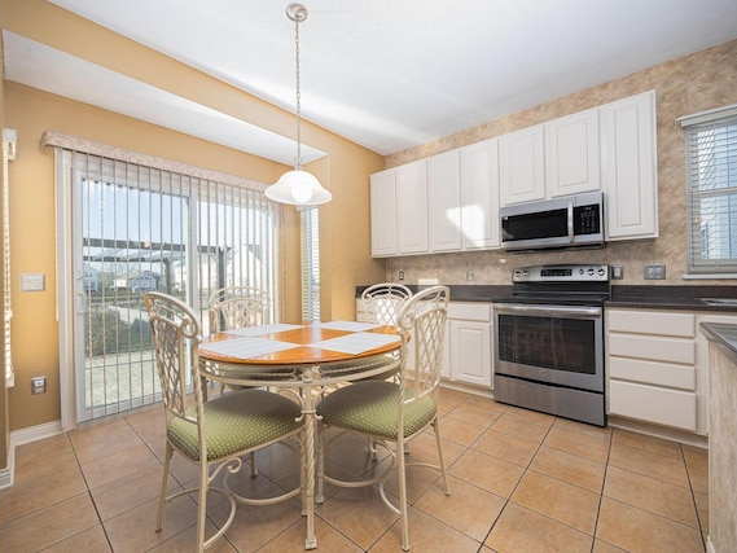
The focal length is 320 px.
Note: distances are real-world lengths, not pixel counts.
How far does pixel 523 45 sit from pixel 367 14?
1.14 metres

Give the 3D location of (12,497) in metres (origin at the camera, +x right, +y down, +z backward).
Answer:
(-1.80, 1.12, -1.58)

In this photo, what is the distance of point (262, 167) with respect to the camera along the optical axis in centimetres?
357

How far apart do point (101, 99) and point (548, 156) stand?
356 cm

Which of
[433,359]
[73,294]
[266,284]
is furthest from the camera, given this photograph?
[266,284]

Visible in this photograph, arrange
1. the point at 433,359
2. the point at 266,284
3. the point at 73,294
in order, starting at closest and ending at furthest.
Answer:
the point at 433,359
the point at 73,294
the point at 266,284

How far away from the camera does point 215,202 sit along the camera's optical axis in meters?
3.12

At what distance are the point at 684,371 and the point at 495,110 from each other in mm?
2588

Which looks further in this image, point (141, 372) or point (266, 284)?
point (266, 284)

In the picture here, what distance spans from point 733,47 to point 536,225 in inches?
65.3

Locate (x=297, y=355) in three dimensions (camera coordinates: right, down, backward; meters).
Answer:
(-0.30, 0.33, -1.34)

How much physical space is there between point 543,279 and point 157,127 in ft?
12.1

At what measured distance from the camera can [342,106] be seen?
3029mm

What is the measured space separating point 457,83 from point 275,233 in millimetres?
2329

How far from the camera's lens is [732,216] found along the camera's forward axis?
2313mm

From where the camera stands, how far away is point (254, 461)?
1.80 m

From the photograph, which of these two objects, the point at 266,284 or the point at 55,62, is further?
the point at 266,284

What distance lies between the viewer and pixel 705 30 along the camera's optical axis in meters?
2.17

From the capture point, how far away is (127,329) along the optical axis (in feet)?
8.47

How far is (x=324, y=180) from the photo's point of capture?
11.6 feet

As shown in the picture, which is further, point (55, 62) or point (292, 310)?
point (292, 310)

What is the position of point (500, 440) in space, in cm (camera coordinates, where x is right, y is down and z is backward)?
(88, 110, -216)

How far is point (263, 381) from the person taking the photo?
1309mm
